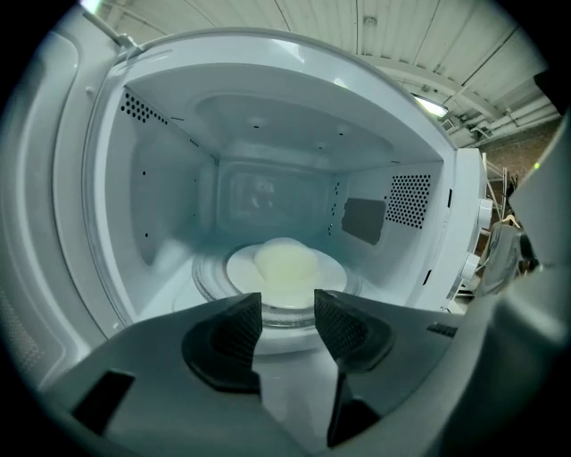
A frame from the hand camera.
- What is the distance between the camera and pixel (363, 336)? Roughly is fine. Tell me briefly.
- I'd estimate 0.04m.
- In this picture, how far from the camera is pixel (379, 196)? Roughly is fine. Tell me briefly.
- Approximately 0.19m.
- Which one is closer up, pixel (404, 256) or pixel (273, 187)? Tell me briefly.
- Pixel (404, 256), I think.
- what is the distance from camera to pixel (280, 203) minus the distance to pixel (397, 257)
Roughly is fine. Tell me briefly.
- My estimate is 0.17m.
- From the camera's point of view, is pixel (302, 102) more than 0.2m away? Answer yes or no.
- No.
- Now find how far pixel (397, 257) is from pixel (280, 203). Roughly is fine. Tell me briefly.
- I get 0.25m.
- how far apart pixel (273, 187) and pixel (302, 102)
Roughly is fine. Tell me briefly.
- Somewhere around 0.23m.
